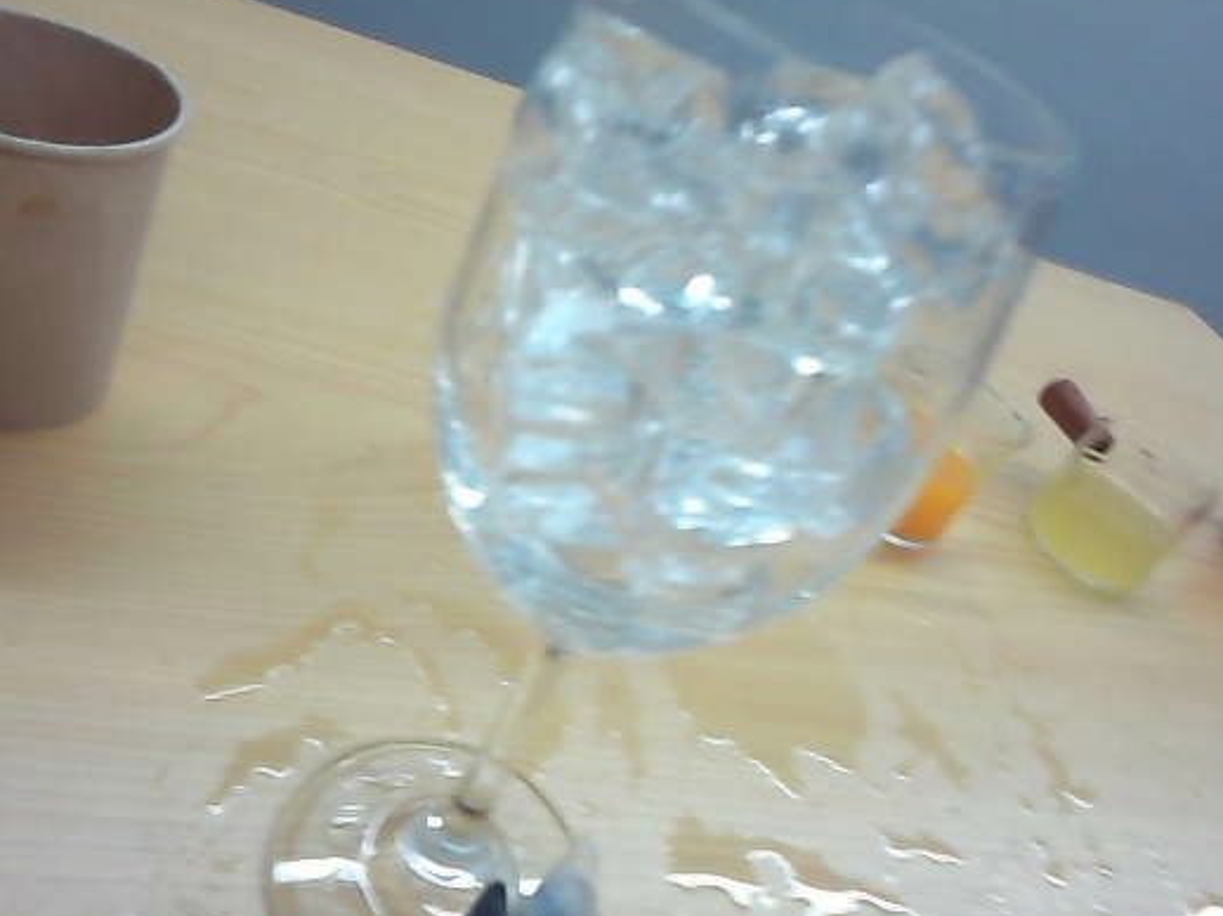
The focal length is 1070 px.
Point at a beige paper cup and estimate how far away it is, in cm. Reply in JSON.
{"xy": [17, 201], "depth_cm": 25.2}
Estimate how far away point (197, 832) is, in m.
0.234
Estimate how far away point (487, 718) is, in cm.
29.0
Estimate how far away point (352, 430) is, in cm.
36.1
